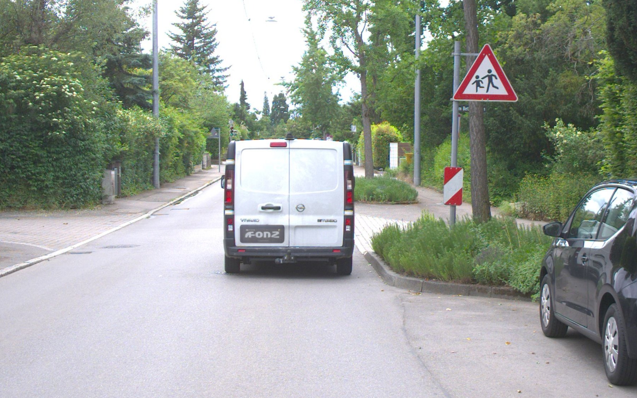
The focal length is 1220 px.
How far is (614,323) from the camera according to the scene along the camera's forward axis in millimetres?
8908

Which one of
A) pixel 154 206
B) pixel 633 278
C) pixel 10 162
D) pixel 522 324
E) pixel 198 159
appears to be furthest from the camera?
pixel 198 159

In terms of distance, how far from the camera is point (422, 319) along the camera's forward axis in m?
12.6

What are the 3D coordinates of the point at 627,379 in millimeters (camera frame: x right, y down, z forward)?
(2156, 1252, 8533)

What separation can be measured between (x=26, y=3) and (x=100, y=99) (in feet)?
11.5

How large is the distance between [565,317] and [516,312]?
235 centimetres

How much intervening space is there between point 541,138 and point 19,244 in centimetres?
2024

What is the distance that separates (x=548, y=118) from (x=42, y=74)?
51.7ft

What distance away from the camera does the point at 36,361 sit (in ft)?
32.1

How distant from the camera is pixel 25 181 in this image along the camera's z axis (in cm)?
3443

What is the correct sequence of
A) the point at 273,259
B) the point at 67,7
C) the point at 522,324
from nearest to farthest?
the point at 522,324 → the point at 273,259 → the point at 67,7

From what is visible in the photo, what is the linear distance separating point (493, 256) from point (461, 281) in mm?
591

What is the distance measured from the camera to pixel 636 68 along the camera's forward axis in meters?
19.5

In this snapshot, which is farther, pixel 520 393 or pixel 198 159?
pixel 198 159

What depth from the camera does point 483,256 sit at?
14932mm

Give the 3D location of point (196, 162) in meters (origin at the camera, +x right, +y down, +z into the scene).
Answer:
(-7.12, -2.10, 71.05)

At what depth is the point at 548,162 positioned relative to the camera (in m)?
40.3

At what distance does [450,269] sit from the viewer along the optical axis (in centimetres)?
1514

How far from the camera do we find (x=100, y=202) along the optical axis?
37.5 meters

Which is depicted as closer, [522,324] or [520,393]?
[520,393]

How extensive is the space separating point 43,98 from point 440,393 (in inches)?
1087

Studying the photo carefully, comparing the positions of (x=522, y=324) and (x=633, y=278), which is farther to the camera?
(x=522, y=324)

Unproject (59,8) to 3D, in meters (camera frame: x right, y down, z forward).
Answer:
(-7.79, -5.71, 36.64)
